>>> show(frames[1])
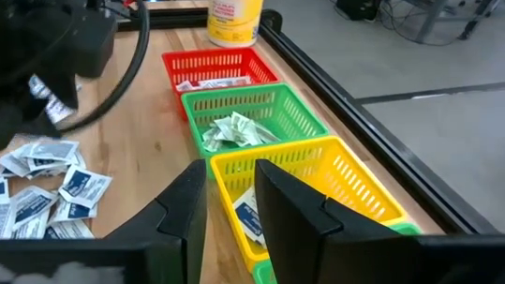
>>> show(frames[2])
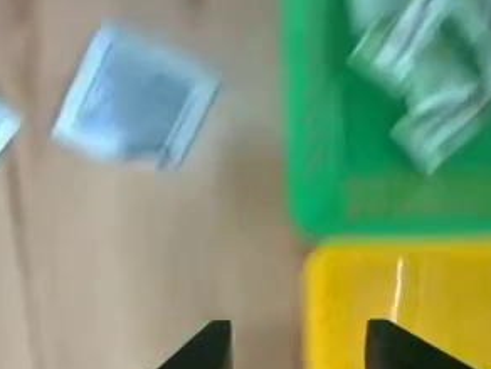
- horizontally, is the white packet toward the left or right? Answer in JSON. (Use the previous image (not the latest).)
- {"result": "left"}
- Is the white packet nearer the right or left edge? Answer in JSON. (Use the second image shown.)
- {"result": "left"}
